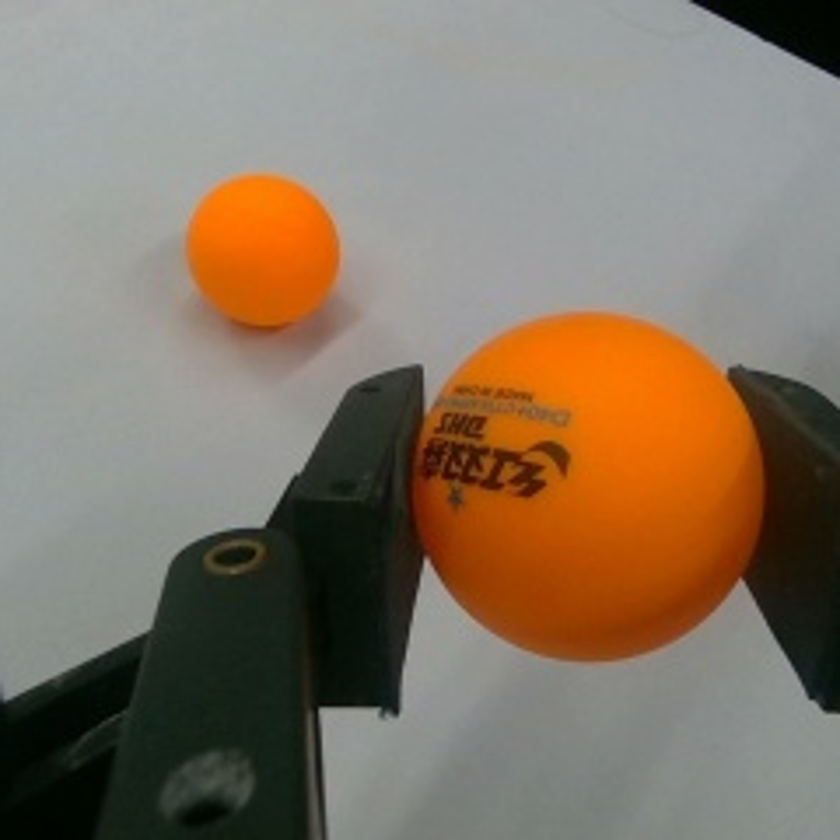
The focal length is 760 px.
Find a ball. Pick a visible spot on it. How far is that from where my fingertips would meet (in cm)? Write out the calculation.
Where the fingertips would meet: pixel (564, 433), depth ≈ 11.2 cm
Ball: pixel (586, 484), depth ≈ 8.0 cm
Ahead = object depth - fingertip depth = 8.0 - 11.2 = -3.2 cm
Right of the fingertips ≈ 0.0 cm
Down from the fingertips ≈ 0.5 cm
Distance = √(ahead² + right² + down²) = √((-3.2)² + 0.0² + 0.5²) = 3.2 cm
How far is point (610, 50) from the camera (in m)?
0.337
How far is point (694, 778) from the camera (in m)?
0.175
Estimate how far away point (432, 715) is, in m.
0.170
